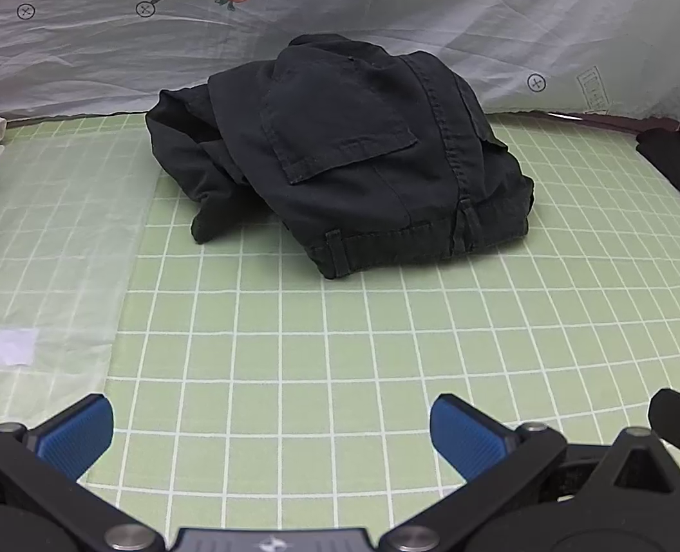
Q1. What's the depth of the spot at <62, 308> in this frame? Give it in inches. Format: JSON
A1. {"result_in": 15.2}

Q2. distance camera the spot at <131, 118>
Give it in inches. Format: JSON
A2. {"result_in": 24.9}

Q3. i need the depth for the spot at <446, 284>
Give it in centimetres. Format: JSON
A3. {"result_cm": 44.9}

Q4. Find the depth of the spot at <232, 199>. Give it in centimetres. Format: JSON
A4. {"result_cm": 44.9}

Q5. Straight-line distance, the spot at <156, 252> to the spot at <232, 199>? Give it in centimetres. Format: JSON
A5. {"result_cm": 9.2}

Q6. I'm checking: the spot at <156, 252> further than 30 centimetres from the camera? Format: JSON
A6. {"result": true}

